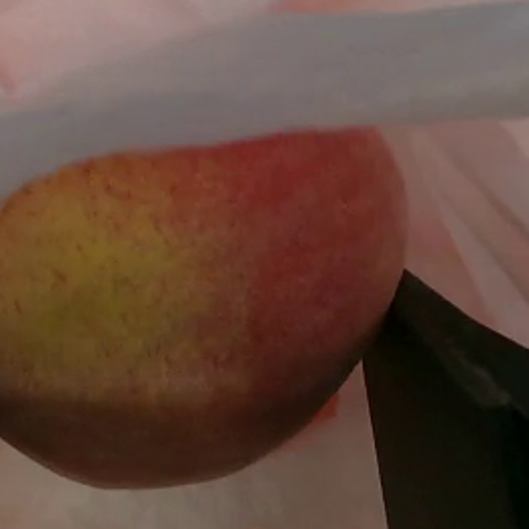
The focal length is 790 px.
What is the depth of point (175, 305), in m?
0.090
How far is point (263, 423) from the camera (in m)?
0.096
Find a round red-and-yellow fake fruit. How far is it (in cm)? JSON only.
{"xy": [179, 293], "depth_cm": 9.0}
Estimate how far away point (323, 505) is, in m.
0.173
